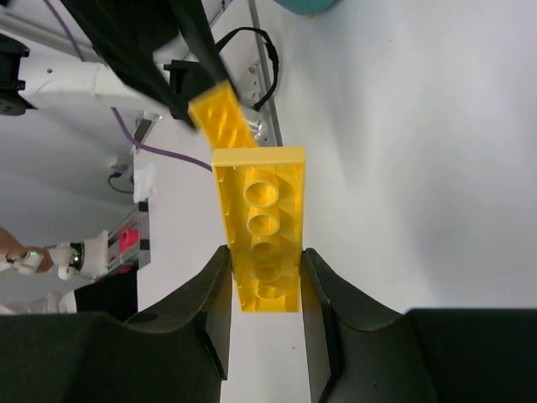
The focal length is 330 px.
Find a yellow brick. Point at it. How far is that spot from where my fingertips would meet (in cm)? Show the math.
Where the fingertips would meet: pixel (268, 253), depth ≈ 14.9 cm
Yellow brick: pixel (260, 180), depth ≈ 11.6 cm
Forward = object depth - fingertip depth = 11.6 - 14.9 = -3.3 cm
Right of the fingertips ≈ -0.2 cm
Down from the fingertips ≈ -3.0 cm
Total distance = sqrt(forward^2 + right^2 + down^2) = sqrt((-3.3)^2 + (-0.2)^2 + (-3.0)^2) = 4.5 cm
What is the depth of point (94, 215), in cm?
153.3
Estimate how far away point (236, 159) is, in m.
0.113
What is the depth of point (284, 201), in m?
0.125
